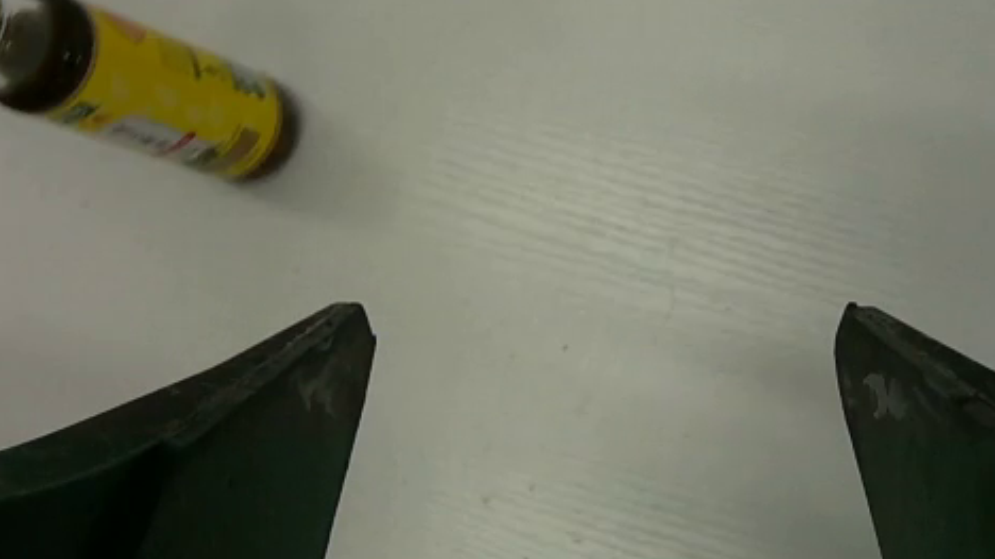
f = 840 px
How far ahead of the fingertips is the brown-capped bottle, measured along the gripper's pointing direction? Report lengths in centimeters. Use a full sentence.
Answer: The forward distance from the fingertips along the tool axis to the brown-capped bottle is 9.0 centimeters.
Lateral offset, tool tip to the brown-capped bottle? Report lengths in centimeters. Use a full sentence.
Answer: With respect to the gripper tips, the lateral displacement of the brown-capped bottle is 14.4 centimeters to the left.
